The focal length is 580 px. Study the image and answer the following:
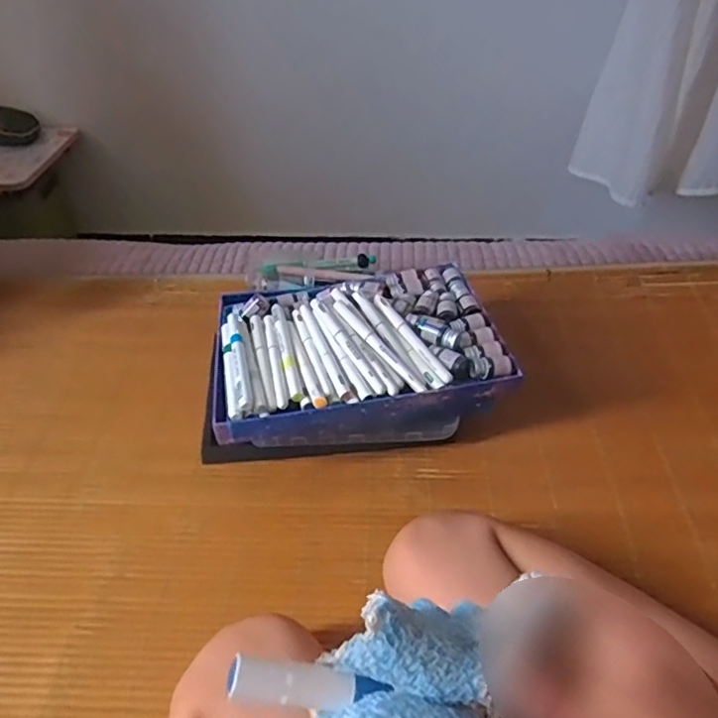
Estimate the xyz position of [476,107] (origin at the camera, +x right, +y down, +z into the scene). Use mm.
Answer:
(268, -573, 1324)

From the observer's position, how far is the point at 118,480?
0.590 metres

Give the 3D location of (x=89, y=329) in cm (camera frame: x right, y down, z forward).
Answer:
(-34.7, -3.8, 74.8)

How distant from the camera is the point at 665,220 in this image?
1048 mm

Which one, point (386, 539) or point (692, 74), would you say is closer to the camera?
point (386, 539)

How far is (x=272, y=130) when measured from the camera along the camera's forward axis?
59.38 inches

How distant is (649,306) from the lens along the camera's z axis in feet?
2.354

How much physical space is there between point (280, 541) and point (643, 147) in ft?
3.062

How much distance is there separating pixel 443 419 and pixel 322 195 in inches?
44.26

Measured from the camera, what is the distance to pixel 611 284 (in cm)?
74.3

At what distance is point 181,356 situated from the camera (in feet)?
2.328

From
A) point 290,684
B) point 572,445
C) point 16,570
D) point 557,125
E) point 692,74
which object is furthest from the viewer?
point 557,125

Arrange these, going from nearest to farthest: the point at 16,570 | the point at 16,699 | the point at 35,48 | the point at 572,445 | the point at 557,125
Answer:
1. the point at 16,699
2. the point at 16,570
3. the point at 572,445
4. the point at 557,125
5. the point at 35,48

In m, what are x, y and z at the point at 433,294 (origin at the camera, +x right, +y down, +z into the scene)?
(0.082, -0.071, 0.635)

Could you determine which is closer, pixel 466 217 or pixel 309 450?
pixel 309 450

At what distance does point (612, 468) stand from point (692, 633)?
18.6 centimetres

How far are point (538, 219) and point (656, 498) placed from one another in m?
0.921

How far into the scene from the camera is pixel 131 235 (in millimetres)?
1554

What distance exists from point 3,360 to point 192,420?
10.69 inches

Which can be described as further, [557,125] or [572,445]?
[557,125]

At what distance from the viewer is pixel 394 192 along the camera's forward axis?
4.915 ft

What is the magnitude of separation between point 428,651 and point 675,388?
0.582m

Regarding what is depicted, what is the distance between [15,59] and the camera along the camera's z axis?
1.321 m
